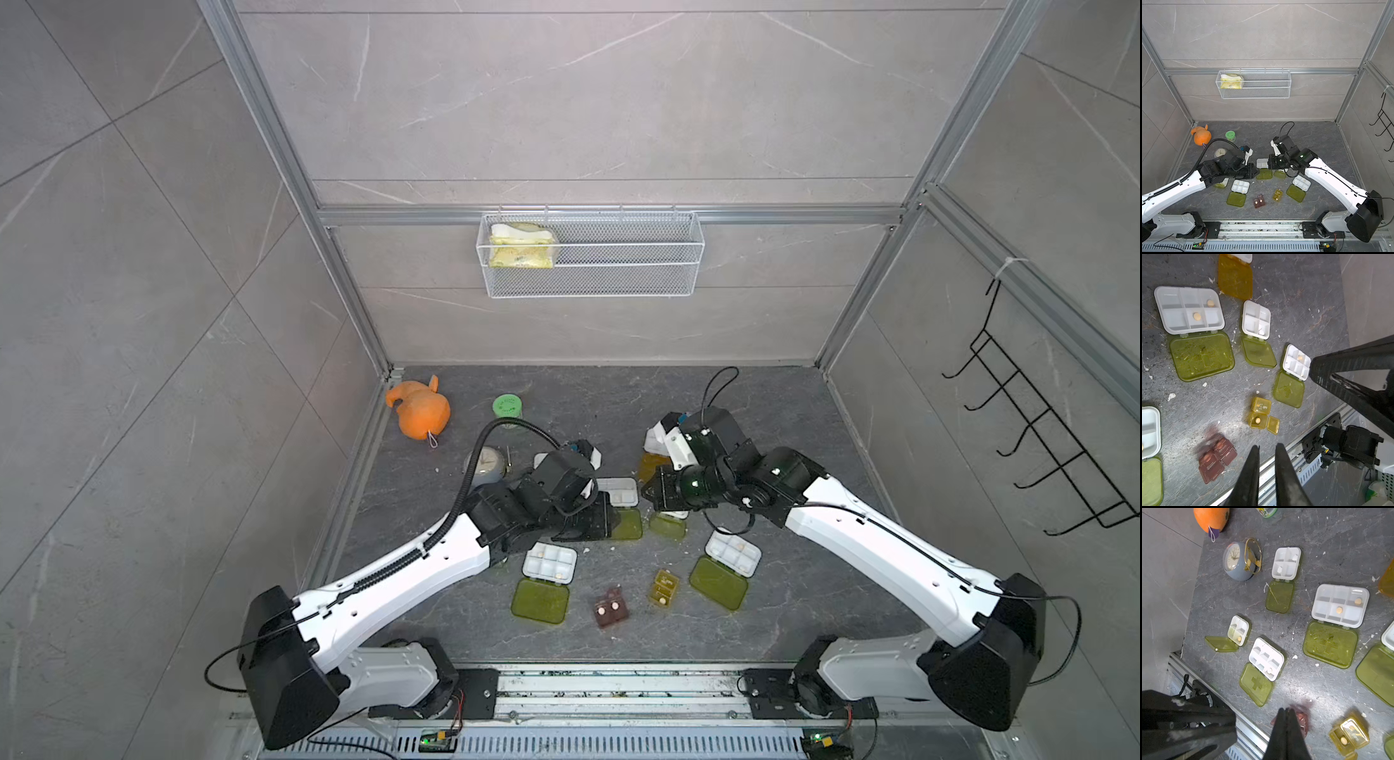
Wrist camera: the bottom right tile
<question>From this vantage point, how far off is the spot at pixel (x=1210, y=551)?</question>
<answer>0.523 metres.</answer>
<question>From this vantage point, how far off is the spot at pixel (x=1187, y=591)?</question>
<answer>0.654 metres.</answer>
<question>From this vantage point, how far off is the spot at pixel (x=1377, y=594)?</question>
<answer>0.220 metres.</answer>
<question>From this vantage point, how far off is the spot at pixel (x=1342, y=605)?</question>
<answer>0.238 metres.</answer>
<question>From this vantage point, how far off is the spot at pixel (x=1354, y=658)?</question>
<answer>0.237 metres.</answer>
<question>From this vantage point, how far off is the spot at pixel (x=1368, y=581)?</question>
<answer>0.229 metres.</answer>
